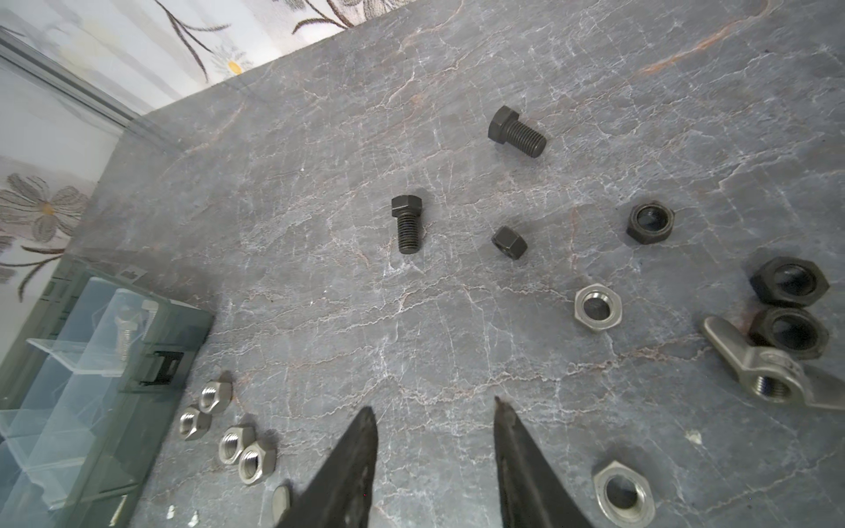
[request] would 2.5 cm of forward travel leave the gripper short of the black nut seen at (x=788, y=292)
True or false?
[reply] true
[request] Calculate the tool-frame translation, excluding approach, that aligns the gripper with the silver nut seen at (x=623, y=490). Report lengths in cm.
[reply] 9.4 cm to the right, 7.5 cm down
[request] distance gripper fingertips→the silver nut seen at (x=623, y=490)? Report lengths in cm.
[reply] approximately 12.2 cm
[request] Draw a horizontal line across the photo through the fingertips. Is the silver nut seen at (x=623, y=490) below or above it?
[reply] below
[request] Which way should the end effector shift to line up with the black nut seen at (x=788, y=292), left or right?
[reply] right
